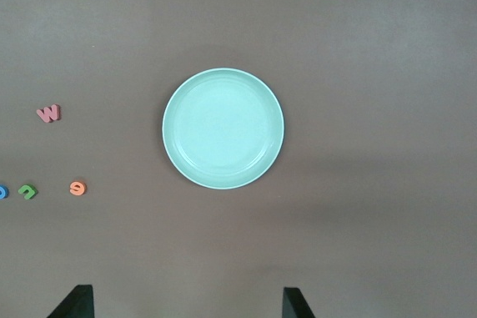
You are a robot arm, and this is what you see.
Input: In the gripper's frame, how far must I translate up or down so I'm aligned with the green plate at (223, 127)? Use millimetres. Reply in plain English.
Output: It's 99 millimeters up in the gripper's frame.
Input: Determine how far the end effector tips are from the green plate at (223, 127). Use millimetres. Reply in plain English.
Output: 408 millimeters in a straight line.
